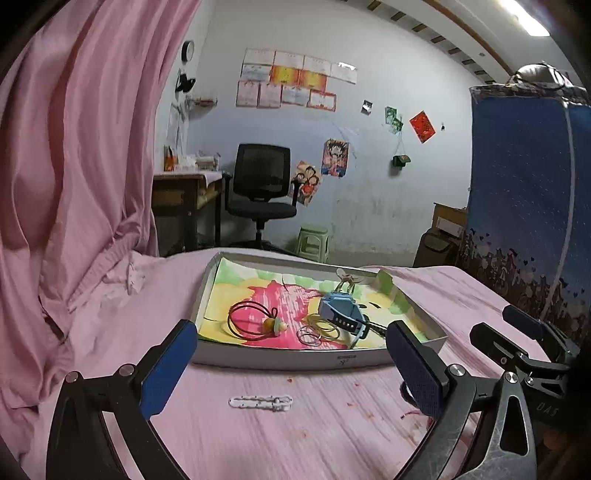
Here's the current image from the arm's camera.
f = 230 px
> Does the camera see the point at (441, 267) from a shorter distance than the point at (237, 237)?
yes
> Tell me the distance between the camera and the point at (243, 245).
about 1.86 m
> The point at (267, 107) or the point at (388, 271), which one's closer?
the point at (388, 271)
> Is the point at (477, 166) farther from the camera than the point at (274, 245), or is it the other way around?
the point at (274, 245)
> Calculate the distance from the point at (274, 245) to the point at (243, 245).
about 0.36 m
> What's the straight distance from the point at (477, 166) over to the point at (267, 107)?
about 1.75 m
